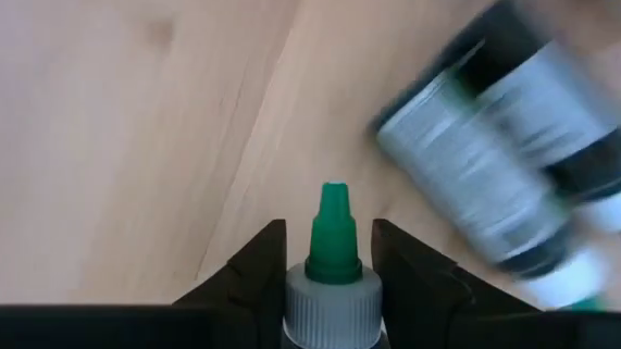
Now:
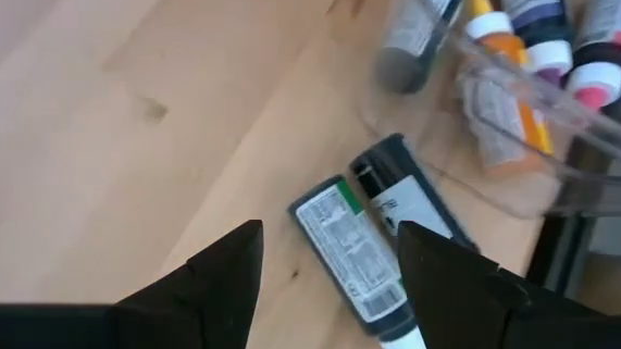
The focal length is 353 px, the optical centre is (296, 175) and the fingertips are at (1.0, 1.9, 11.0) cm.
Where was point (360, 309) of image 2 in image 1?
[487, 243]
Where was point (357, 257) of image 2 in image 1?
[477, 180]
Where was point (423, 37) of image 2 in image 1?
out of view
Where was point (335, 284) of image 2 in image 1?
[438, 215]
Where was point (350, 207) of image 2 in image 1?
[459, 111]
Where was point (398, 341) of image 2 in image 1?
[550, 276]
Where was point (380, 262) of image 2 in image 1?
[509, 183]
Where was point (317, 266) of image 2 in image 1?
[412, 196]
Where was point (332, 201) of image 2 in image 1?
[432, 107]
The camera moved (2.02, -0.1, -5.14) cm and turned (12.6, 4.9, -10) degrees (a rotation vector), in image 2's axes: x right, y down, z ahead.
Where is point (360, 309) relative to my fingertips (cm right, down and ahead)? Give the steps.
Match in image 1: (487, 243)
Lens distortion: small
With the camera's turn undone = (487, 243) rotated by (-12.6, -4.9, 10) degrees = (441, 355)
Disparity in x = 441 - 360 = 81 px
Pixels from centre = 441 - 296 = 145 px
Depth = (focal length × move right - pixels from centre × move ahead) / disparity = (353 × 2.02 - 145 × (-5.14)) / 81 = (713.06 - (-745.3)) / 81 = 1458.36 / 81 = 18.0 cm
Right of the camera = (x - centre x) × depth / focal length = (360 - 296) × 18.0 / 353 = 3.3 cm
Down from the camera = (y - centre y) × depth / focal length = (309 - 175) × 18.0 / 353 = 6.8 cm
Offset = (right, down, depth) - fingertips = (3.3, 6.8, 18.0) - (1.0, 1.9, 11.0) = (2.3, 4.9, 7.0) cm
Would closing now pinch that exact spot? no
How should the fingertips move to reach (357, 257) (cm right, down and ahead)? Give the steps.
Match in image 1: (477, 180)
Lens distortion: small
With the camera's turn undone = (477, 180) rotated by (-12.6, -4.9, 10) degrees = (436, 286)
Disparity in x = 436 - 357 = 79 px
Pixels from centre = 436 - 296 = 140 px
Depth = (focal length × move right - pixels from centre × move ahead) / disparity = (353 × 2.02 - 140 × (-5.14)) / 79 = (713.06 - (-719.6)) / 79 = 1432.66 / 79 = 18.1 cm
Right of the camera = (x - centre x) × depth / focal length = (357 - 296) × 18.1 / 353 = 3.1 cm
Down from the camera = (y - centre y) × depth / focal length = (257 - 175) × 18.1 / 353 = 4.2 cm
Offset = (right, down, depth) - fingertips = (3.1, 4.2, 18.1) - (1.0, 1.9, 11.0) = (2.1, 2.3, 7.1) cm
Would closing now pinch that exact spot? no
